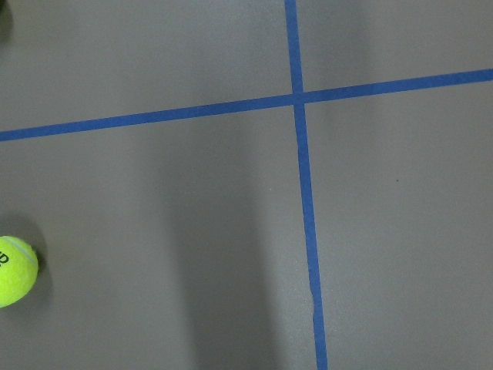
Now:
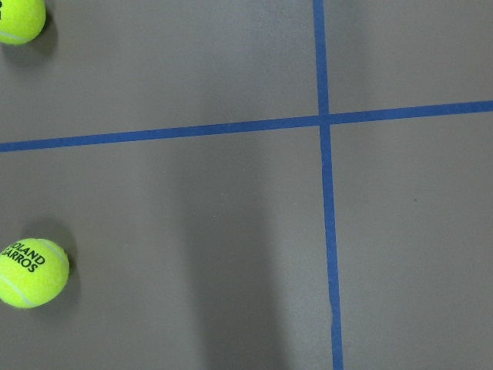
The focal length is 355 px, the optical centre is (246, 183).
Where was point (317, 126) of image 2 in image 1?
[292, 106]
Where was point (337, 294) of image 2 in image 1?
[318, 282]
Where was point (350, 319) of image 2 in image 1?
[332, 307]
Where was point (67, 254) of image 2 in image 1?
[35, 251]
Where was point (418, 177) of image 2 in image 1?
[399, 156]
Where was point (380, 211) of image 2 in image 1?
[360, 193]
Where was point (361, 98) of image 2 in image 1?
[337, 73]
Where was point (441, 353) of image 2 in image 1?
[427, 339]
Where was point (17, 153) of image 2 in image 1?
out of view
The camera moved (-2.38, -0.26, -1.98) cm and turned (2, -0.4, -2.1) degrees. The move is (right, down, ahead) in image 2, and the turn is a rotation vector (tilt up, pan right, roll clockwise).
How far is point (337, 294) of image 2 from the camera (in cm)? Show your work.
Match in image 1: (318, 282)
Lens distortion: small
Corrected for the turn = (318, 282) rotated by (-2, 0.4, 2.1) degrees = (317, 298)
Parallax in x = 317 - 337 = -20 px
Pixels from centre = 317 - 246 = 71 px
Depth = (focal length * move right - pixels from centre * move ahead) / parallax = (355 * (-2.38) - 71 * (-1.98)) / (-20) = (-844.9 - (-140.58)) / (-20) = -704.32 / (-20) = 35.2 cm
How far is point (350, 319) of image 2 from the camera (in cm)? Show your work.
Match in image 1: (332, 307)
Lens distortion: small
Corrected for the turn = (332, 307) rotated by (-2, 0.4, 2.1) degrees = (331, 324)
Parallax in x = 331 - 350 = -19 px
Pixels from centre = 331 - 246 = 85 px
Depth = (focal length * move right - pixels from centre * move ahead) / parallax = (355 * (-2.38) - 85 * (-1.98)) / (-19) = (-844.9 - (-168.3)) / (-19) = -676.6 / (-19) = 35.6 cm
